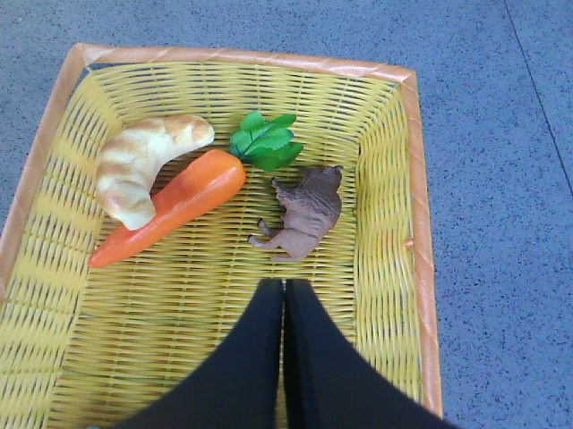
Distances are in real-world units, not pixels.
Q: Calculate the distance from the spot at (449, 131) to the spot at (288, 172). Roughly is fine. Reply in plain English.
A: The distance separating the spot at (449, 131) and the spot at (288, 172) is roughly 6 inches.
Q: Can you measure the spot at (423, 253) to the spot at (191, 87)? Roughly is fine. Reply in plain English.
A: The spot at (191, 87) lies at a distance from the spot at (423, 253) of about 9 inches.
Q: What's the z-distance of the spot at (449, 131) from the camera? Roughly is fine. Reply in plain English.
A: The photo places the spot at (449, 131) at a depth of 17 inches.
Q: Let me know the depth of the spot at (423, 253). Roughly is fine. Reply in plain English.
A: The spot at (423, 253) appears at a camera distance of 12 inches.
